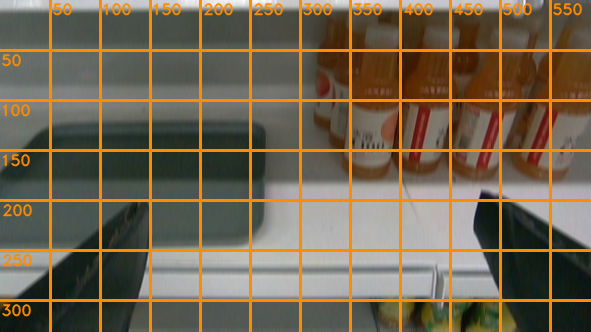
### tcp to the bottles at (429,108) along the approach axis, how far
0.360 m from the fingertips.

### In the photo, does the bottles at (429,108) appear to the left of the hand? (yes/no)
No.

